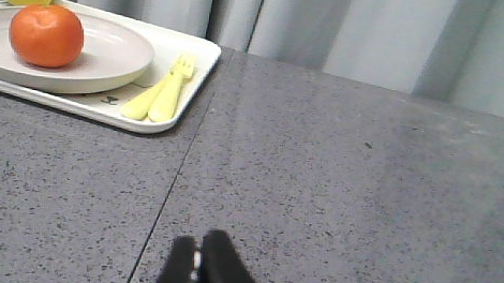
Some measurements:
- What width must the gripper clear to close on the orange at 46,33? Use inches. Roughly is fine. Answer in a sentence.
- The orange at 46,33 is roughly 3 inches across.
